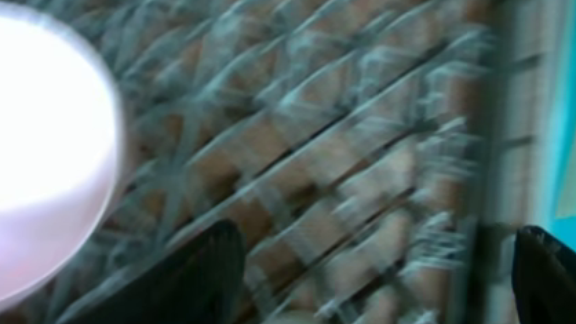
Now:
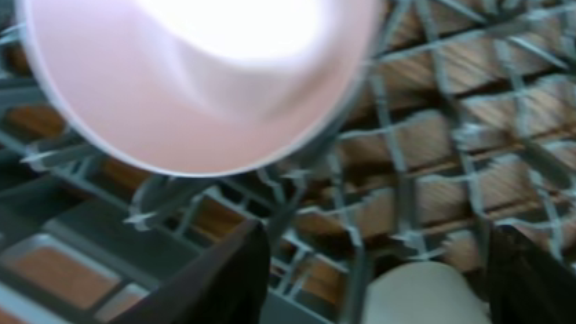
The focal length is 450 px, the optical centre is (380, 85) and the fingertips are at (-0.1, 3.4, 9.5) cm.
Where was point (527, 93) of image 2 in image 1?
[387, 158]
